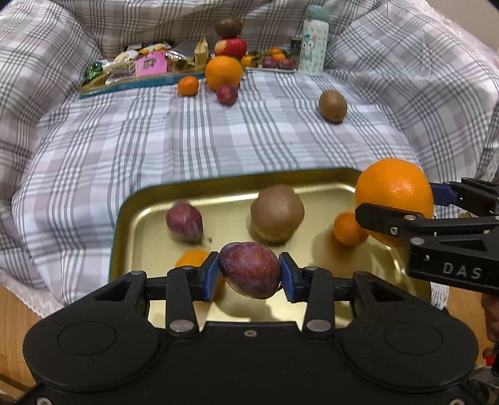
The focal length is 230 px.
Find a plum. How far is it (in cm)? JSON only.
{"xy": [250, 269], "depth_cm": 13.0}
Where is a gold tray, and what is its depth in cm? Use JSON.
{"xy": [312, 181], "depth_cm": 28.8}
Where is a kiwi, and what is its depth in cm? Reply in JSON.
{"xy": [277, 213], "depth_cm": 22.5}
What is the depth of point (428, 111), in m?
0.325
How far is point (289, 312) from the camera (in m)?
0.204
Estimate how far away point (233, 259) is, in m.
0.136
